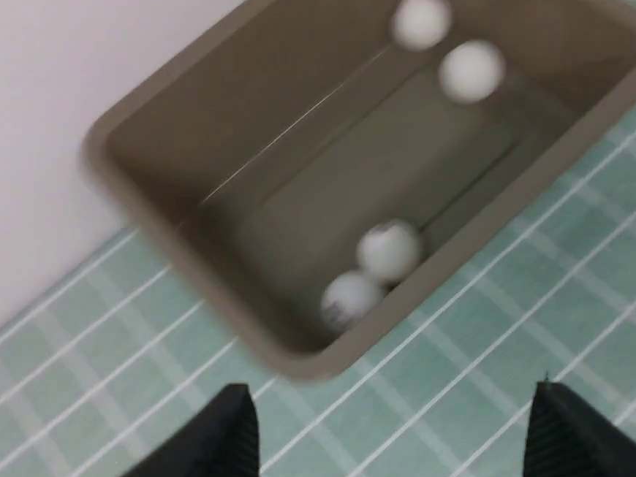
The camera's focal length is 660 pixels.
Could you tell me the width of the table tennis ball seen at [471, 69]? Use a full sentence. The estimated width of the table tennis ball seen at [471, 69] is 5.0 cm.
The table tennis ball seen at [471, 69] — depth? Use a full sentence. The table tennis ball seen at [471, 69] lies at roughly 45.3 cm from the camera.
